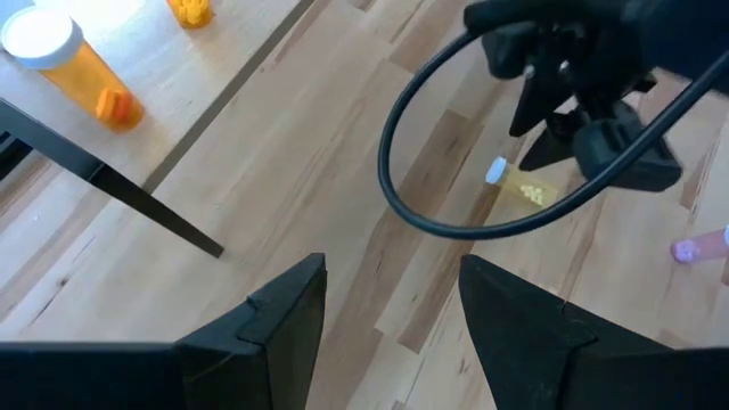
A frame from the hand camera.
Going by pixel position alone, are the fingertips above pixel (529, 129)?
No.
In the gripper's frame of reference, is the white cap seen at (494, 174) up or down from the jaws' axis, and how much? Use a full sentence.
The up/down offset of the white cap seen at (494, 174) from the tool axis, in gripper coordinates, is 3.8 cm down.
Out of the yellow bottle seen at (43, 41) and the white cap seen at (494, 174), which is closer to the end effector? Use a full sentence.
Of the yellow bottle seen at (43, 41) and the white cap seen at (494, 174), the one the claw is nearest to is the yellow bottle.
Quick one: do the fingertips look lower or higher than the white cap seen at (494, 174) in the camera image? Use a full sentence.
In the camera image, the fingertips appear lower than the white cap seen at (494, 174).
